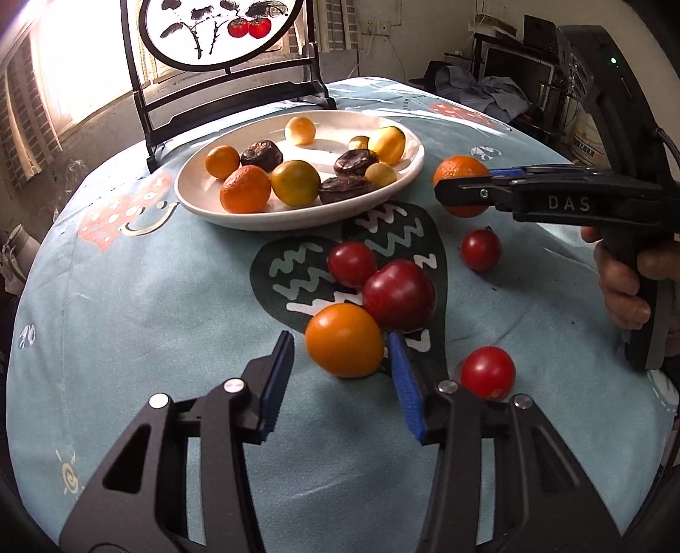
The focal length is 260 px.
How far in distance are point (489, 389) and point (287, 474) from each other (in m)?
0.10

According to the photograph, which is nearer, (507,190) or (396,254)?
(507,190)

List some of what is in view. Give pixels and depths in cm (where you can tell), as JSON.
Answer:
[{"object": "small orange fruit", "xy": [344, 340], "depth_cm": 11.5}, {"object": "round painted screen", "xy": [220, 32]}, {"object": "light blue printed cloth", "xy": [127, 297], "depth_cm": 15.8}, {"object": "dark red plum", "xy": [399, 295], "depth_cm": 12.5}, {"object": "white oval plate", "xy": [204, 203]}]

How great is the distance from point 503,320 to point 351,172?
0.560 feet

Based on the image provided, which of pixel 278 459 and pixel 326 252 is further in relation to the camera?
pixel 326 252

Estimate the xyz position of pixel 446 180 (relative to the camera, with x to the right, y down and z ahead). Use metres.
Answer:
(0.067, -0.057, 0.149)

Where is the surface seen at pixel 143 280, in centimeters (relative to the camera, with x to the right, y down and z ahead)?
(-16.1, 0.8, 17.1)

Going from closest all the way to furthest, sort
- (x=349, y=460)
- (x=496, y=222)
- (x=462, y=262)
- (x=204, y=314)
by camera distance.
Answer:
1. (x=349, y=460)
2. (x=204, y=314)
3. (x=462, y=262)
4. (x=496, y=222)

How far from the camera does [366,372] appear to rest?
11.8 centimetres

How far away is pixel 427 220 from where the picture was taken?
0.20 meters

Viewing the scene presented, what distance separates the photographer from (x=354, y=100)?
0.46m

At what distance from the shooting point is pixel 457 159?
159 millimetres

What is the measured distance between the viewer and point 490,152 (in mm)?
285

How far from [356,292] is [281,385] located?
3.37 inches

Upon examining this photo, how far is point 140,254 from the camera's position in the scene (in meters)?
0.19

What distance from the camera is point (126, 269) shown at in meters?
0.18

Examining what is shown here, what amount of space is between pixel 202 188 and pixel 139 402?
0.21 m

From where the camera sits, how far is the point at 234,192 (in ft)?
0.60
